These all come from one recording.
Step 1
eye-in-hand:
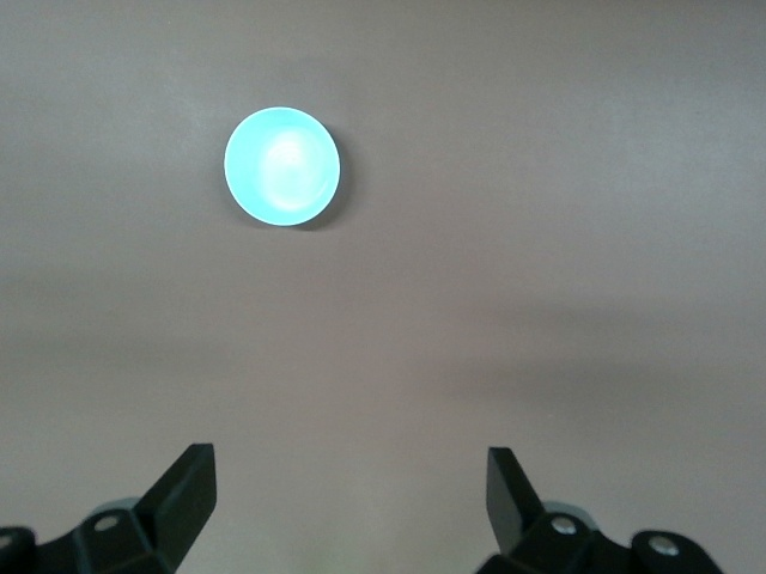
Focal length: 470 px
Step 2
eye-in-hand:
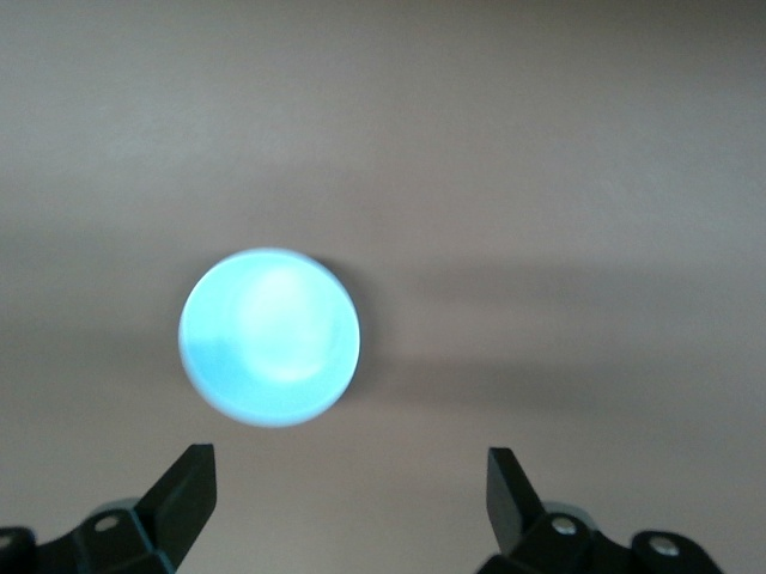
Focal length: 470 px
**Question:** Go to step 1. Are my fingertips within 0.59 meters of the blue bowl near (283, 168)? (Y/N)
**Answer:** Y.

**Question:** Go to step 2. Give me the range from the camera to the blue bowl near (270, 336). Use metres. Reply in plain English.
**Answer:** Its depth is about 0.341 meters.

